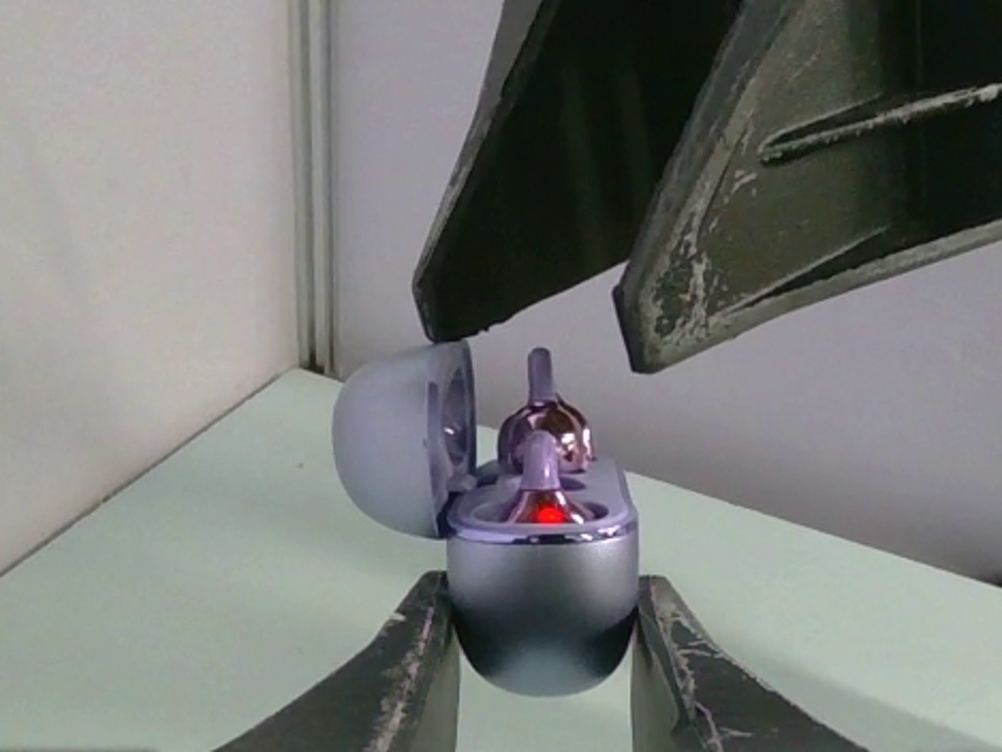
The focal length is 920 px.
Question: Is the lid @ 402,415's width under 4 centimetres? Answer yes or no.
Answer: Yes

